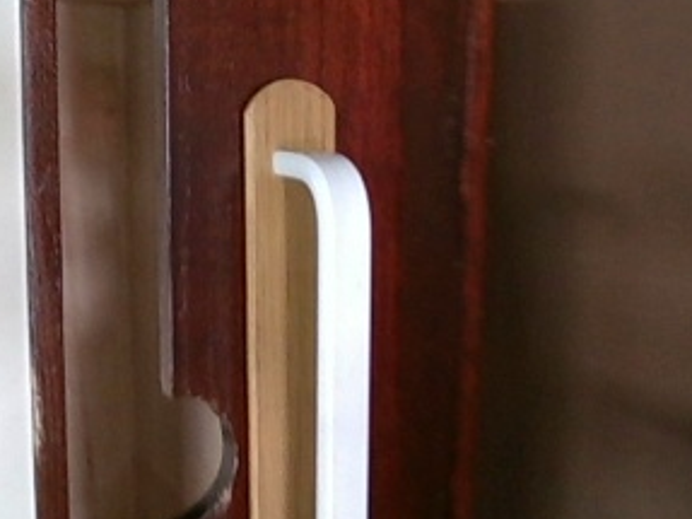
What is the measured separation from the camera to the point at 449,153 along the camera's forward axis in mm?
412

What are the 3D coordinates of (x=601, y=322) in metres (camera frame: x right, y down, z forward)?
(0.100, 0.024, 0.375)

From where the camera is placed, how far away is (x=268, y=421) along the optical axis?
27.4 cm

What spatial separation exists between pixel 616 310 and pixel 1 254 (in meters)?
0.232

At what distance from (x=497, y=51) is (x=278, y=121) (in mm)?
184

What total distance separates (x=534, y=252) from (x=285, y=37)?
0.186 metres

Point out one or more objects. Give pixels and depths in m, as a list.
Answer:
- white U-shaped handle [326,430]: 0.252 m

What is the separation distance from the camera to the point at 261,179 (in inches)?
10.25

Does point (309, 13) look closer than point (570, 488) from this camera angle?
Yes

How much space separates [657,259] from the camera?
13.67 inches

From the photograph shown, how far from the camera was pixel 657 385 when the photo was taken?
0.353 metres

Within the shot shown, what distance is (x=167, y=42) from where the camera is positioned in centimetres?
24.2

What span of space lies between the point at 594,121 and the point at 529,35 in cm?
5.4

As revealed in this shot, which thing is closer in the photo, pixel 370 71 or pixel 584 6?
pixel 370 71

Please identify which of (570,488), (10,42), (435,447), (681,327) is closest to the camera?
(10,42)

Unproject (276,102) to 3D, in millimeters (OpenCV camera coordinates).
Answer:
(-20, -44, 259)

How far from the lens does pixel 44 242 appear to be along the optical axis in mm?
334

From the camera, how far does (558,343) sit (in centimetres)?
39.8
